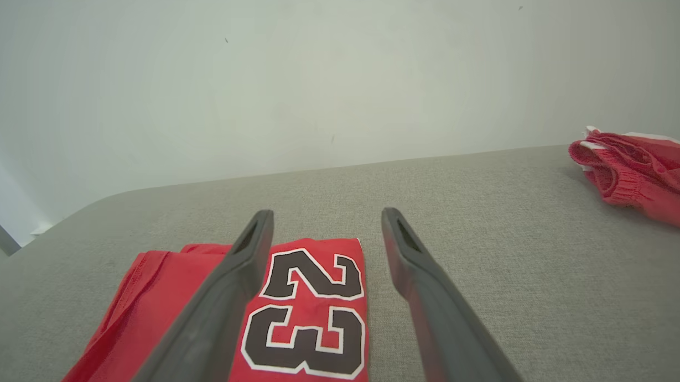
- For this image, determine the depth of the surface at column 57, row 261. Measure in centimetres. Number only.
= 36.1
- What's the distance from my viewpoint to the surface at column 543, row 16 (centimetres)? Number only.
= 50.8
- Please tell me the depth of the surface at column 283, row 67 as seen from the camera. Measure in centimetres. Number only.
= 60.5
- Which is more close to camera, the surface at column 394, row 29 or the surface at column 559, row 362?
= surface at column 559, row 362
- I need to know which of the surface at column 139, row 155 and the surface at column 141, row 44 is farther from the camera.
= surface at column 139, row 155
